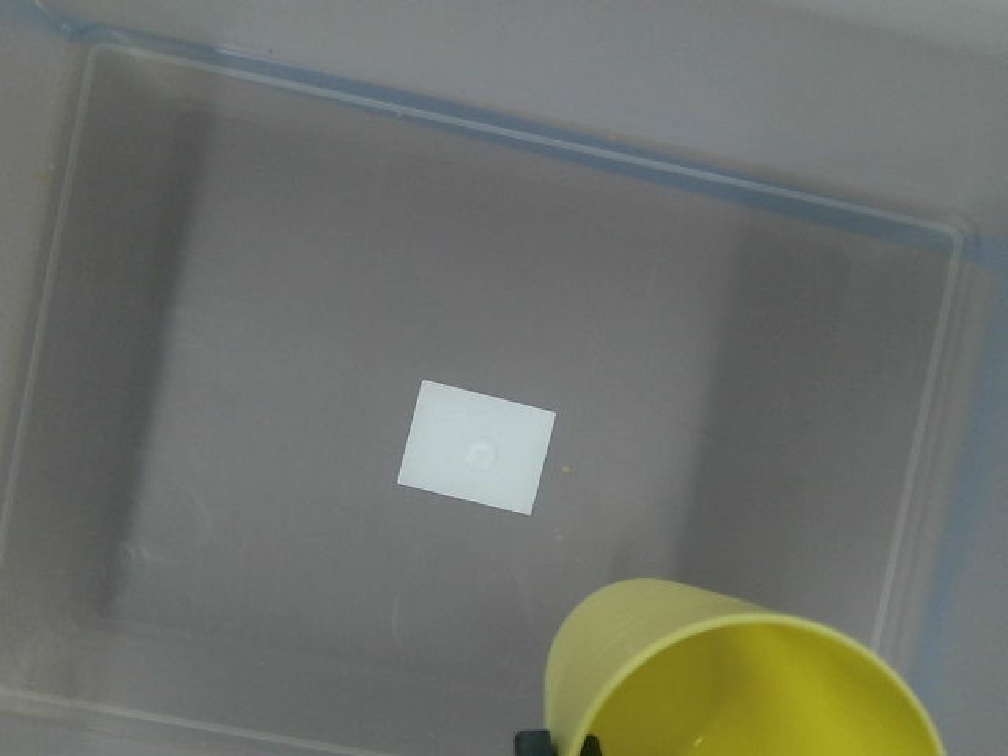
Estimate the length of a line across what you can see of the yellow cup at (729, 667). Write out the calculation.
True span ≈ 9.7 cm
Edge pixels: (545, 667), (889, 667)
Span in pixels = 889 − 545 = 344 px
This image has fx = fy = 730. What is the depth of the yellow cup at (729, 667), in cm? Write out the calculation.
Distance = focal length × true span / span in pixels = 730 × 9.7 / 344 = 20.6 cm
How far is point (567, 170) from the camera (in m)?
0.24
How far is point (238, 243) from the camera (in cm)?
23.6
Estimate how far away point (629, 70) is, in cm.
23.9
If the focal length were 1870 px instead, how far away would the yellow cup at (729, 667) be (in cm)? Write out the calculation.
Distance = focal length × true span / span in pixels = 1870 × 9.7 / 344 = 52.7 cm
